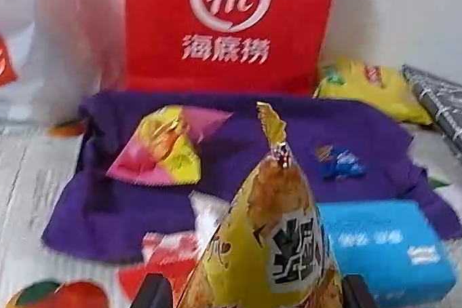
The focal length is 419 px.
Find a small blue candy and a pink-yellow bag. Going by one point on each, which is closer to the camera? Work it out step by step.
Small blue candy: at (339, 165), depth ≈ 43.2 cm
Pink-yellow bag: at (166, 152), depth ≈ 35.9 cm
Comparison: 35.9 < 43.2
Closer: pink-yellow bag
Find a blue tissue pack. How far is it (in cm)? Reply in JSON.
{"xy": [386, 253], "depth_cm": 28.1}
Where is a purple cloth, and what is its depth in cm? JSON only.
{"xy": [139, 189], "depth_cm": 37.8}
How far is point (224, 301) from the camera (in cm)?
8.9
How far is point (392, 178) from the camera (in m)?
0.421
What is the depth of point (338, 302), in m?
0.099
